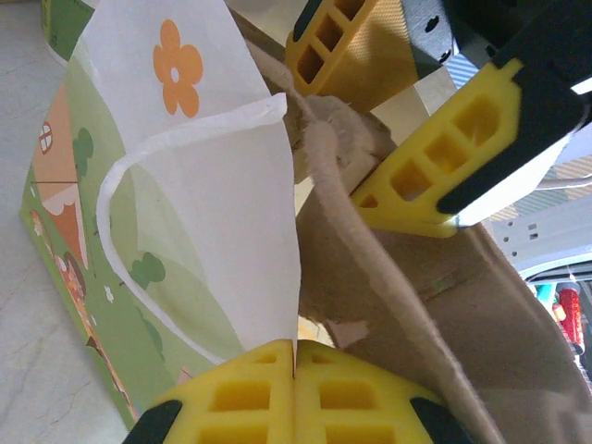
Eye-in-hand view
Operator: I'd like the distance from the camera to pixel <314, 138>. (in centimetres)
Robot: Around 10 centimetres.
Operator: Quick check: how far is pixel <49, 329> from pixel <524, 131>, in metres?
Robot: That's roughly 0.31 metres.
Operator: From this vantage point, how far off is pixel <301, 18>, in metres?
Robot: Close to 0.13 metres.
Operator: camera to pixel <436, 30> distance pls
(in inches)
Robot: Roughly 5 inches from the viewpoint.
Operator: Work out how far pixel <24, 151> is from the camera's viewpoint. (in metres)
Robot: 0.28 metres or so.
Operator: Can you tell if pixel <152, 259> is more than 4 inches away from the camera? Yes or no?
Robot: Yes
